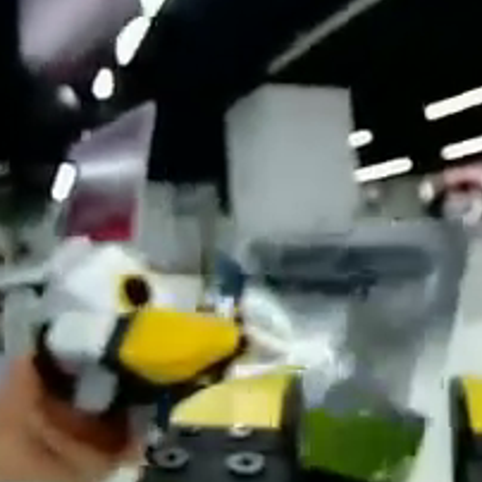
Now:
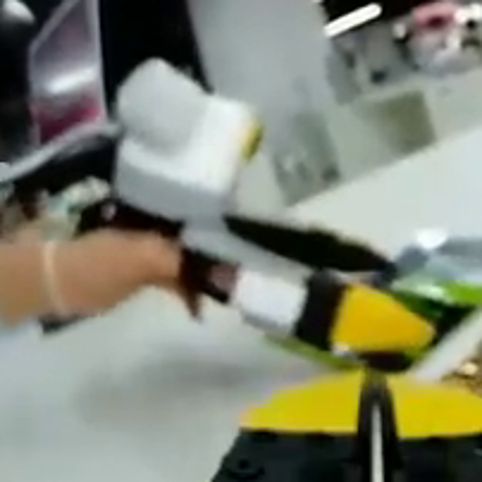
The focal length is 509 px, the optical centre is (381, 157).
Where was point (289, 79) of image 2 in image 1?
[313, 217]
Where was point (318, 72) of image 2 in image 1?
[342, 215]
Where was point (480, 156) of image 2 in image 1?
out of view
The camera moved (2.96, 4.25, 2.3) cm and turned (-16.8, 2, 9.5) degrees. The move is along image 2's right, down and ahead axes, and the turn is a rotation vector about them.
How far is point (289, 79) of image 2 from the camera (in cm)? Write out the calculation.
In image 1: (313, 217)
Lens distortion: small
Corrected for the turn = (313, 217) rotated by (16.8, -2, -9.5) degrees = (293, 79)
Parallax in x = 293 - 289 = 4 px, too small to triangulate
Depth by eye ≈ 431.8 cm
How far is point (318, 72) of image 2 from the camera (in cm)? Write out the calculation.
In image 1: (342, 215)
Lens distortion: small
Corrected for the turn = (342, 215) rotated by (16.8, -2, -9.5) degrees = (321, 72)
Parallax in x = 321 - 318 = 3 px, too small to triangulate
Depth by eye ≈ 442.2 cm
